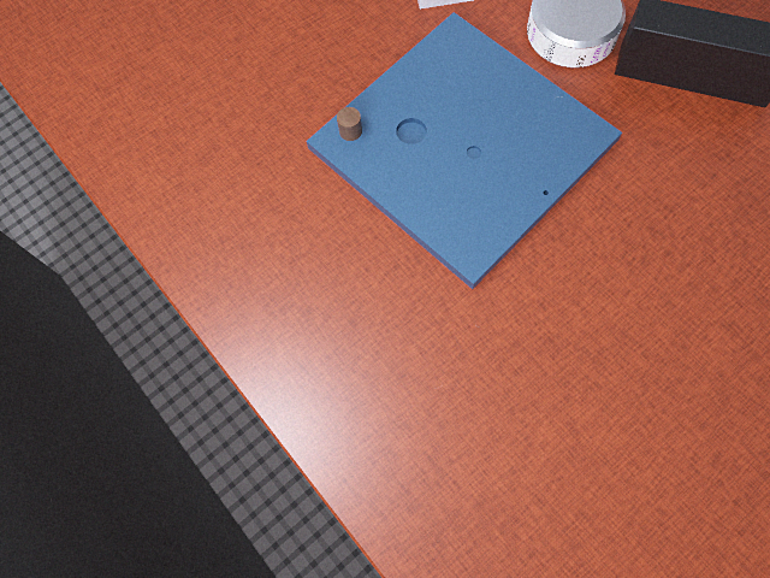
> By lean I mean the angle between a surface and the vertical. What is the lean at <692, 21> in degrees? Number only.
90
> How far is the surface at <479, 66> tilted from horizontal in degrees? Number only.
0
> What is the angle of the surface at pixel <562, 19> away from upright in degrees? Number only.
90
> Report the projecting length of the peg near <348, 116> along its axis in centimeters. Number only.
2
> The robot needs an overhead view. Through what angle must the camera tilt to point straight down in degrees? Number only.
21
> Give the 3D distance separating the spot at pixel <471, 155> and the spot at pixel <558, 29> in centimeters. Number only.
14
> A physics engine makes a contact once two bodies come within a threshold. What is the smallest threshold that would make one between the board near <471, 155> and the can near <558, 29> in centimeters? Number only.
2
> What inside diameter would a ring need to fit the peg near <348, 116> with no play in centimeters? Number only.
2
